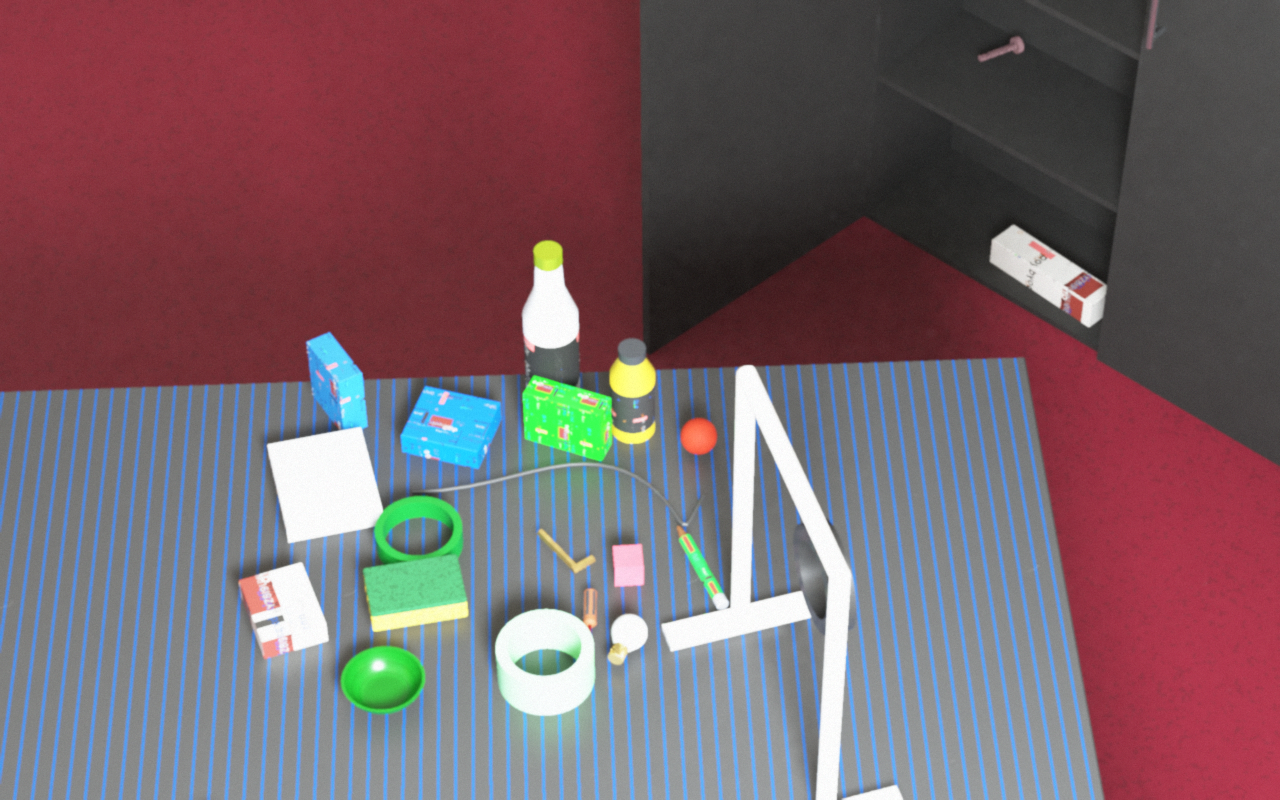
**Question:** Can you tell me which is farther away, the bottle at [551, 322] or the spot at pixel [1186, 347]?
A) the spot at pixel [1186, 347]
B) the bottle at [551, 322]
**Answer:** A) the spot at pixel [1186, 347]

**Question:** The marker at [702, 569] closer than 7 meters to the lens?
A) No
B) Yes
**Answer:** B) Yes

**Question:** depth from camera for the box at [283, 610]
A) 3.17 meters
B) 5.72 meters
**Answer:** A) 3.17 meters

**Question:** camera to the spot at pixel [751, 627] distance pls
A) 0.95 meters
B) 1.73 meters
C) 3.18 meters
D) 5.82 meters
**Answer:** C) 3.18 meters

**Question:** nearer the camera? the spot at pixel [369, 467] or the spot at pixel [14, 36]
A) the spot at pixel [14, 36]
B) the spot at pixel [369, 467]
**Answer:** B) the spot at pixel [369, 467]

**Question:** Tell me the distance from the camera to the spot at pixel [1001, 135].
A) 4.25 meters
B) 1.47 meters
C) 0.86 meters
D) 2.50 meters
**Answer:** A) 4.25 meters

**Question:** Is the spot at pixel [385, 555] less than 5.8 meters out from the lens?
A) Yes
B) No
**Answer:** A) Yes

